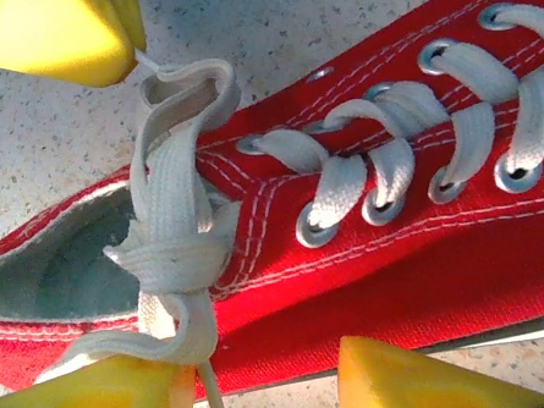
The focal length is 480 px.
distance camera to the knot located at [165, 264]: 8.2 cm.
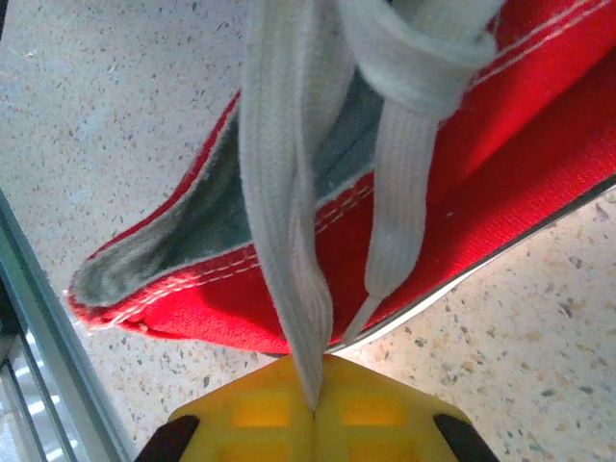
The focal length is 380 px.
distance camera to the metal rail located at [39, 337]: 24.9 cm.
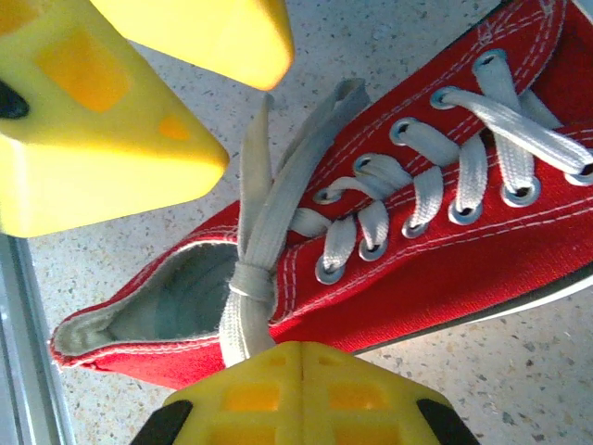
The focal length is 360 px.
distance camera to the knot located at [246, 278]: 9.9 cm.
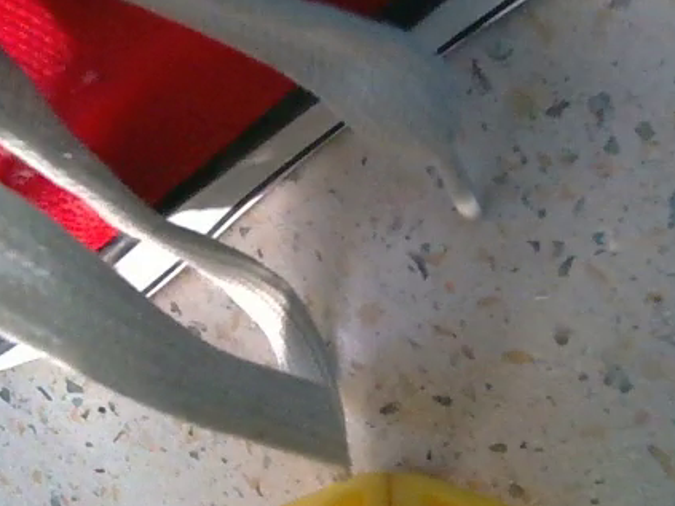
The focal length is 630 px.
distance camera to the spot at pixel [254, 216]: 9.5 cm.
